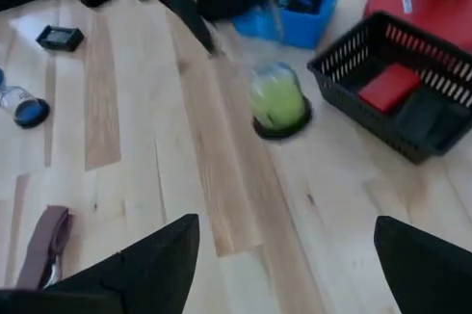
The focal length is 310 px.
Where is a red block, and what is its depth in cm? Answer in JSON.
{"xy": [394, 85], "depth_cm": 33.2}
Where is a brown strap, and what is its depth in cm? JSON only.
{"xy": [53, 226], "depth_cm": 31.1}
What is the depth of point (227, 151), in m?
0.35
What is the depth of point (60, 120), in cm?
41.1
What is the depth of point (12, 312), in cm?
3.6
